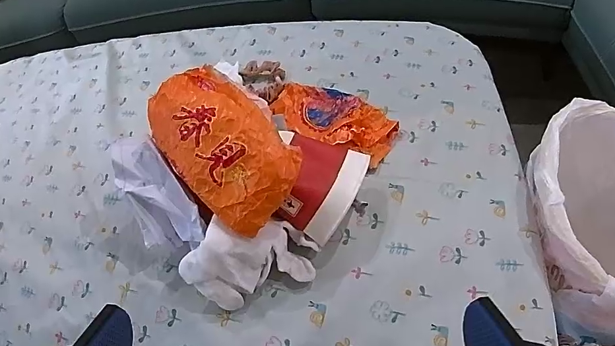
The true width of the orange plastic bag @ <221, 144> is 80 millimeters.
Relative to the camera, the orange plastic bag @ <221, 144> sits at a depth of 299 millimeters.
